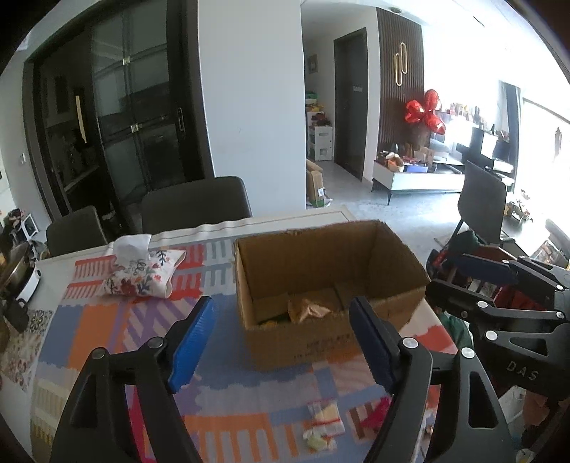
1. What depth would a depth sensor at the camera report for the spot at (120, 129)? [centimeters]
100.3
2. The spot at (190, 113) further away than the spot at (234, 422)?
yep
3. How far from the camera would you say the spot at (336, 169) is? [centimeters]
309.0
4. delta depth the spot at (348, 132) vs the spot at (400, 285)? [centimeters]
251.2
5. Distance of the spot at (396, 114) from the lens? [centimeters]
188.9
